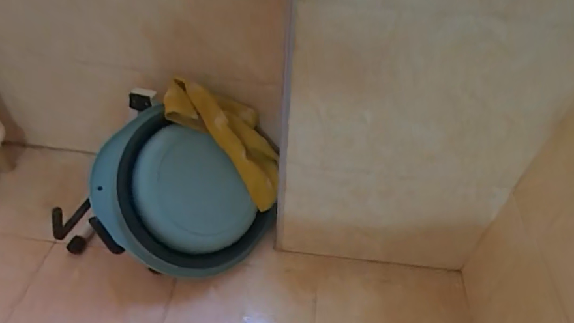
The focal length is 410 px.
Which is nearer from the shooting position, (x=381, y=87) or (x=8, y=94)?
(x=381, y=87)

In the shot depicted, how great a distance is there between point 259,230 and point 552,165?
560mm

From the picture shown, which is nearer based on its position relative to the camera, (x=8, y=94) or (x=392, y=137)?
(x=392, y=137)

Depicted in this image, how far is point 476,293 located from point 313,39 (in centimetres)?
57.6

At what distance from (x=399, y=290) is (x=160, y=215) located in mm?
509

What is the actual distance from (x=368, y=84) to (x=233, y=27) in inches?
13.49

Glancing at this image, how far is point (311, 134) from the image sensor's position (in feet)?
2.218

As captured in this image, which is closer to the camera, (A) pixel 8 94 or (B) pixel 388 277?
(B) pixel 388 277

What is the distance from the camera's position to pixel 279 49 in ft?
2.685

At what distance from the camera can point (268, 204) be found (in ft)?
2.971

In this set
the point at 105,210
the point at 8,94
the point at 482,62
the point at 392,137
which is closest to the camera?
the point at 482,62

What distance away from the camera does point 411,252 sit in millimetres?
869

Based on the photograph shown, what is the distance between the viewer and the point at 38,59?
2.974 ft

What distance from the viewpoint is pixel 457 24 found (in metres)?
0.522

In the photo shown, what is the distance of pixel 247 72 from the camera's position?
88.1cm

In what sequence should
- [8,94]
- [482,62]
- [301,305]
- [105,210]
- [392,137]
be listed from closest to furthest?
[482,62] < [392,137] < [105,210] < [301,305] < [8,94]

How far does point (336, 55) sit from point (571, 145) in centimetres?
36.1

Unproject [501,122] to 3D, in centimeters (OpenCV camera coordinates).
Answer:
(33.0, -6.0, 62.9)

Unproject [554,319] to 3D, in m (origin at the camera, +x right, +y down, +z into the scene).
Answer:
(0.381, 0.225, 0.583)

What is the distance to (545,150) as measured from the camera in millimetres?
634

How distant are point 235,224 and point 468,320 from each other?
511 millimetres

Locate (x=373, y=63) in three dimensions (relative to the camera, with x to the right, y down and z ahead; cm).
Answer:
(11.7, -13.3, 55.3)

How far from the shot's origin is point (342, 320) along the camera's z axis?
32.03 inches
